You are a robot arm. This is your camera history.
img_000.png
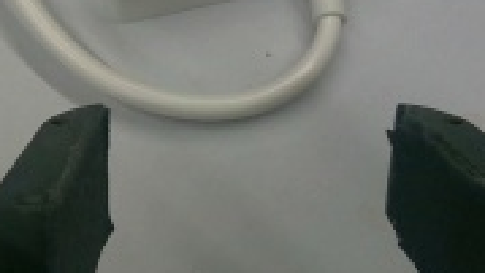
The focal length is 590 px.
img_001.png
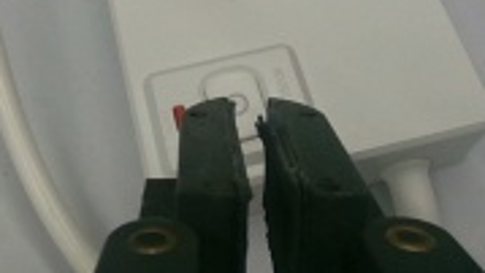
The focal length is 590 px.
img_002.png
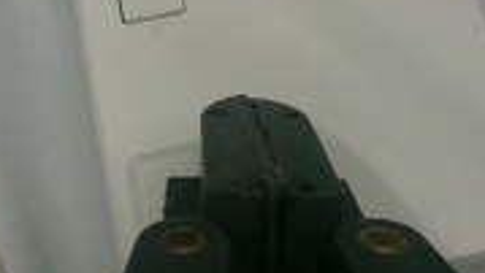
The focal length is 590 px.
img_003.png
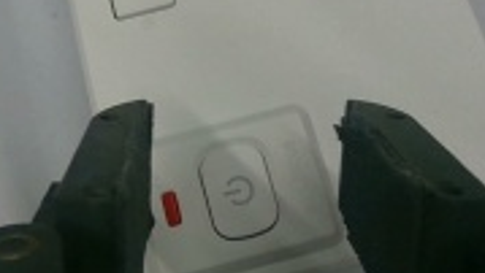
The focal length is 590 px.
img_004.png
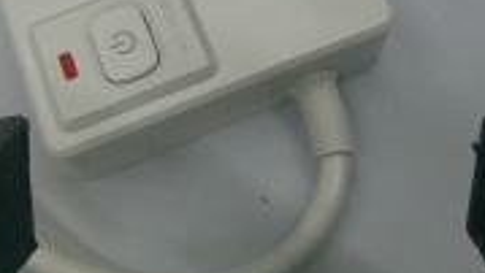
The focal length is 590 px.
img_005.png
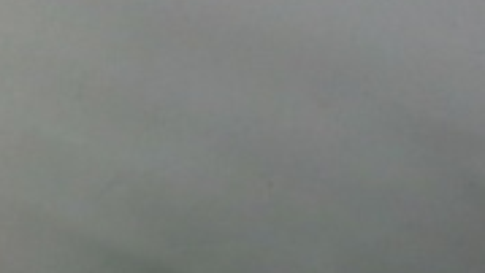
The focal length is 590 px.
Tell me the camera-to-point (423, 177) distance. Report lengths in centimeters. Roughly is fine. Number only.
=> 14
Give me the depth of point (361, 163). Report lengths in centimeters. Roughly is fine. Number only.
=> 14
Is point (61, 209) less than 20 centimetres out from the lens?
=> Yes
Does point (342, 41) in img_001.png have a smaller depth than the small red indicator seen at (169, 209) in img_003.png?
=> No
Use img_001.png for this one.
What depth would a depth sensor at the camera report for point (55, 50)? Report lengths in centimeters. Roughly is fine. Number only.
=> 18
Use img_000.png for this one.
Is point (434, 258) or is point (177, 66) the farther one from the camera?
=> point (177, 66)
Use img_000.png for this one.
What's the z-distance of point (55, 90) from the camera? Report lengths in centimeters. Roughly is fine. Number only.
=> 17
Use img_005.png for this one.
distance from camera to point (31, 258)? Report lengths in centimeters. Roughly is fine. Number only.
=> 12
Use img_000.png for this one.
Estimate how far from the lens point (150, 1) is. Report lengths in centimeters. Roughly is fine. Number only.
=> 17
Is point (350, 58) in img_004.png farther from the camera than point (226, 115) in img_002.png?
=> Yes
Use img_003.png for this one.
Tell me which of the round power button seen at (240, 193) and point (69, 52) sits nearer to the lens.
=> round power button seen at (240, 193)
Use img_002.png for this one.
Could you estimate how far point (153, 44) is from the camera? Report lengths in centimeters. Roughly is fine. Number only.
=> 12
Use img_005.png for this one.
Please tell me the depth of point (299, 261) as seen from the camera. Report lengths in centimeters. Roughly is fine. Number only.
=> 13
